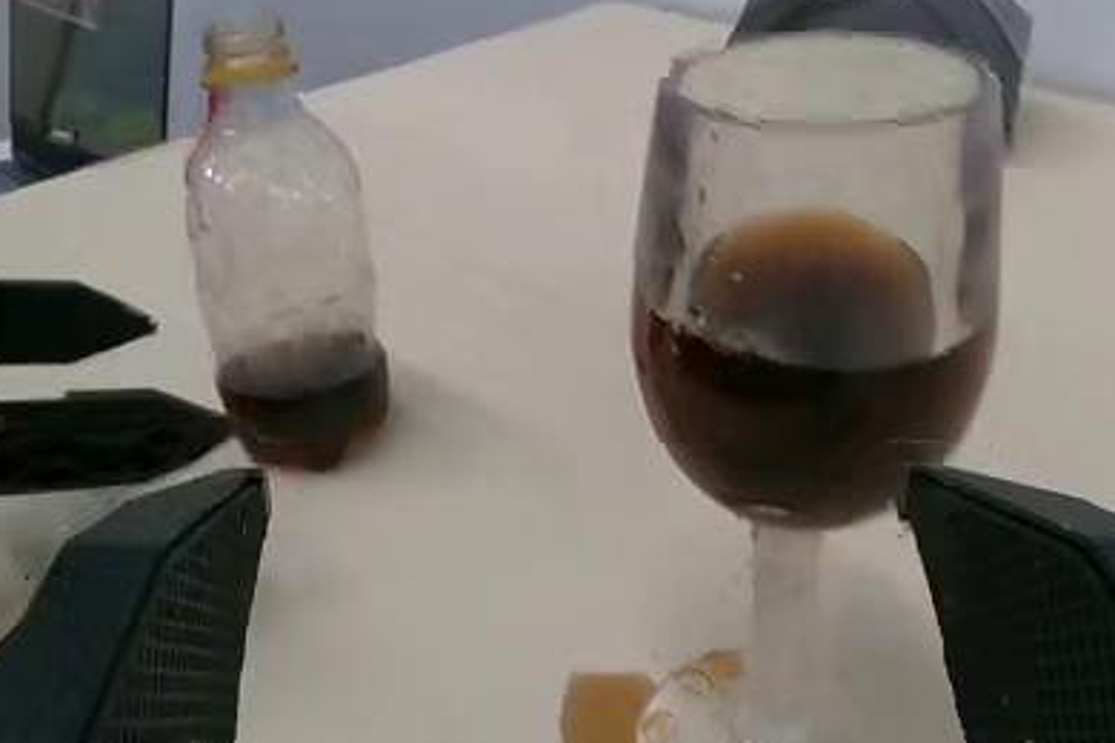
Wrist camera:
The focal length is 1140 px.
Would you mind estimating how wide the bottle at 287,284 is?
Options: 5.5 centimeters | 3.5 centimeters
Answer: 5.5 centimeters
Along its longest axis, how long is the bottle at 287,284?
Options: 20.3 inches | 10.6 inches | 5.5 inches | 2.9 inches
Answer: 5.5 inches
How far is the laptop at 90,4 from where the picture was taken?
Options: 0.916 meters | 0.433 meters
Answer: 0.916 meters
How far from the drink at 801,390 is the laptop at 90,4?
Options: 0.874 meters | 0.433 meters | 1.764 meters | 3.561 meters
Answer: 0.874 meters
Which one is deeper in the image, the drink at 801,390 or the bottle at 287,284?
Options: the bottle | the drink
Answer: the bottle
